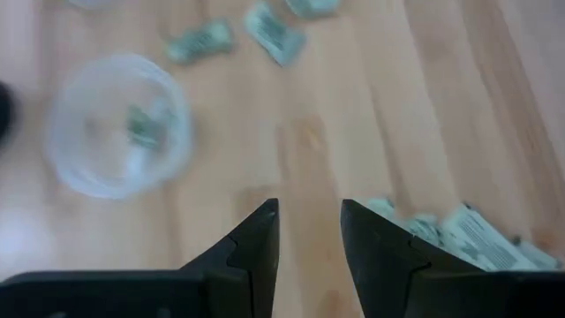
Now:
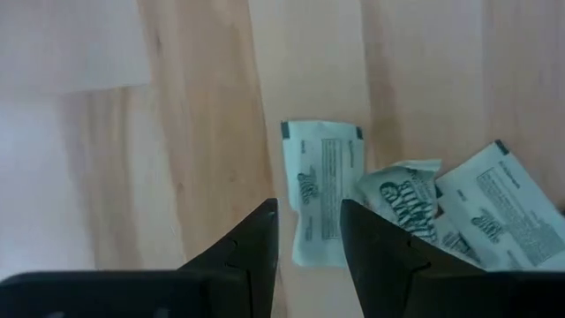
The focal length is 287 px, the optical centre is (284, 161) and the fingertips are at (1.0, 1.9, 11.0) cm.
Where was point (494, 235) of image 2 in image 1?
[475, 257]
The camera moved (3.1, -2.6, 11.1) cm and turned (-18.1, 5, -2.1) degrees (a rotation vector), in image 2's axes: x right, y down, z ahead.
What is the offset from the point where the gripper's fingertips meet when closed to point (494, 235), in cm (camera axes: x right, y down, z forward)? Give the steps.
Match in image 1: (475, 257)
Lens distortion: small
Corrected for the turn = (475, 257) rotated by (18.1, -5, 2.1) degrees = (430, 166)
Disparity in y = 166 - 235 = -69 px
Pixels from centre = 166 - 161 = 5 px
Depth = (focal length * move down - pixels from centre * move ahead) / disparity = (287 * (-2.6) - 5 * 11.1) / (-69) = (-746.2 - 55.5) / (-69) = -801.7 / (-69) = 11.6 cm
Right of the camera = (x - centre x) * depth / focal length = (494 - 284) * 11.6 / 287 = 8.5 cm
Down from the camera = (y - centre y) * depth / focal length = (235 - 161) * 11.6 / 287 = 3.0 cm
Offset = (right, down, depth) - fingertips = (8.5, 3.0, 11.6) - (1.0, 1.9, 11.0) = (7.5, 1.1, 0.6) cm
Between the fingers? no
